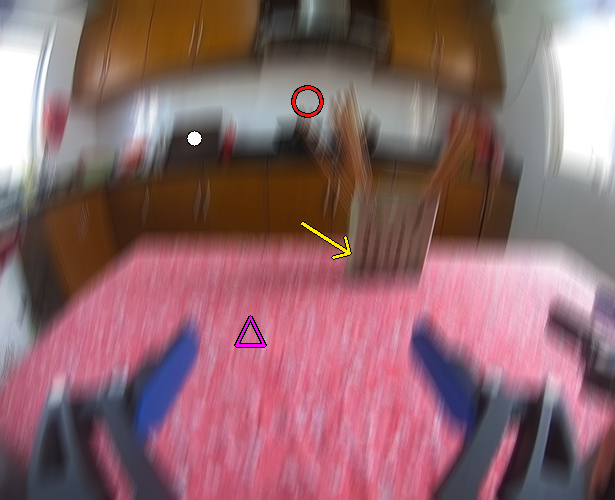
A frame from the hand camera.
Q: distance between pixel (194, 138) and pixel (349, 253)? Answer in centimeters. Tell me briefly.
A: Roughly 178.4 centimeters.
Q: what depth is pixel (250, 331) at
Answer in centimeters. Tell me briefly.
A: Estimated at 27.3 centimeters.
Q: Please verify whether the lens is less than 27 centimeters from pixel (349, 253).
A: No.
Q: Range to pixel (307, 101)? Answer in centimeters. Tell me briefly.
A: 170.2 centimeters or so.
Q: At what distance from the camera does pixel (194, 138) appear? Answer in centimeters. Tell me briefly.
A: Maybe 167.2 centimeters.
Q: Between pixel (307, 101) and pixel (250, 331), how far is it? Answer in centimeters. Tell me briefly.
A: approx 187.2 centimeters
